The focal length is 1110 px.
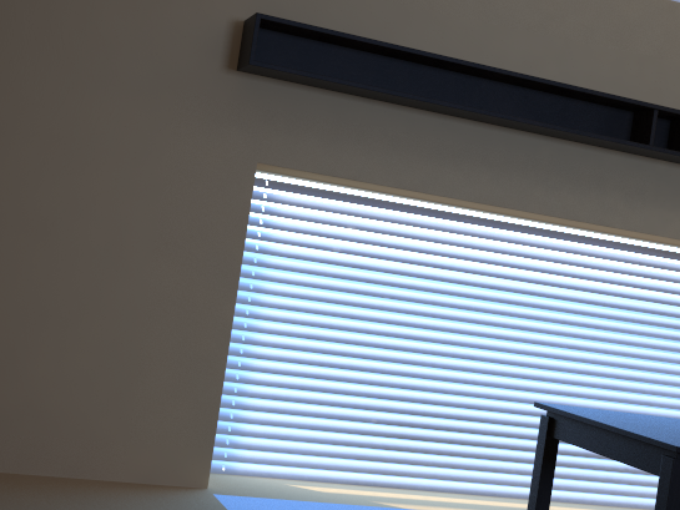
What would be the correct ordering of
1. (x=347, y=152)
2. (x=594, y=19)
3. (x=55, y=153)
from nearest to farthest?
(x=55, y=153)
(x=347, y=152)
(x=594, y=19)

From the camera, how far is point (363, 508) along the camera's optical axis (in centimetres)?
475

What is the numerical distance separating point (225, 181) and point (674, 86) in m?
2.29

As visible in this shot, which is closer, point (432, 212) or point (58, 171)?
point (58, 171)

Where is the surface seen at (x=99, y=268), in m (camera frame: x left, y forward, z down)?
(0.98, 4.50, 0.06)

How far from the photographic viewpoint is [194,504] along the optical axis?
434 centimetres

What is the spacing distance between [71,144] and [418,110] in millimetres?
1525

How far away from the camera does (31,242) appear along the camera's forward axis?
441 centimetres

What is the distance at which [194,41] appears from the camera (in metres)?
4.60

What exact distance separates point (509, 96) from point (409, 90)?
1.62ft

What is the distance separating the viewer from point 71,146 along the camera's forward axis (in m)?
4.45

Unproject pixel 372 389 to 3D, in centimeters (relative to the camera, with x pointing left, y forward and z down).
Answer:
(-16, 530, 65)

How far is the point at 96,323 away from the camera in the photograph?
450 cm

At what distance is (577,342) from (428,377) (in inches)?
33.6

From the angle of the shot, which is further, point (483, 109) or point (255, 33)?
point (483, 109)

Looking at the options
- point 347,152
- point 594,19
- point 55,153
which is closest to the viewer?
point 55,153

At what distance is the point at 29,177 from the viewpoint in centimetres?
440

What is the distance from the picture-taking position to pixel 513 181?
5106mm

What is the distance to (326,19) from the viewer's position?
4783 millimetres

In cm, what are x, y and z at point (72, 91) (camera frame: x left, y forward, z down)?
(107, 444, -66)

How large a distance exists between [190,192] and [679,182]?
2422 mm

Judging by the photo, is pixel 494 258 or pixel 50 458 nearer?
pixel 50 458

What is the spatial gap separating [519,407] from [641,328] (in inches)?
31.9
